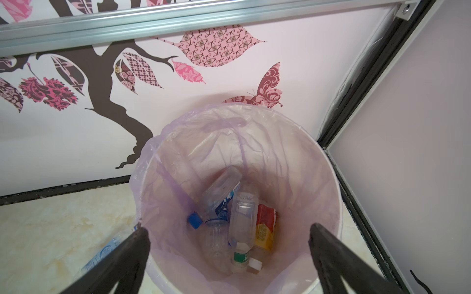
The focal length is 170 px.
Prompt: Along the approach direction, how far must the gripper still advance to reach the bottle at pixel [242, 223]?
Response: Something like 19.9 centimeters.

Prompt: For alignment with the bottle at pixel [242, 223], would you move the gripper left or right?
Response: For the bottle at pixel [242, 223], it's right.

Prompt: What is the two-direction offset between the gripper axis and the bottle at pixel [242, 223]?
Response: You'd move 3.6 centimeters right and 24.7 centimeters down.

